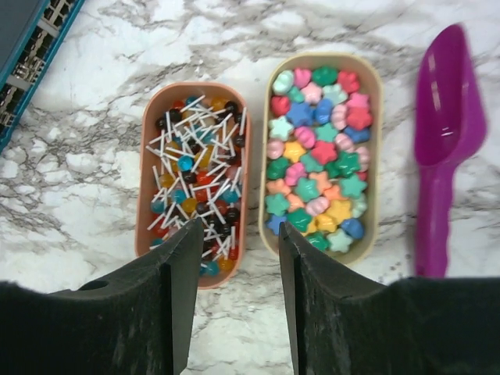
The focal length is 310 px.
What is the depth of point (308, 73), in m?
0.293
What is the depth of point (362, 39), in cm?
30.8
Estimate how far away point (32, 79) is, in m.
0.336
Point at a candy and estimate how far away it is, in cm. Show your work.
Pixel: (320, 149)
Edges: (316, 143), (333, 160)
Apparent size = sqrt((333 - 316)**2 + (160 - 143)**2) = 24 px
True size ~ 2.2 cm
Distance from the camera = focal length * true size / apparent size = 310 * 2.2 / 24 = 28.4 cm
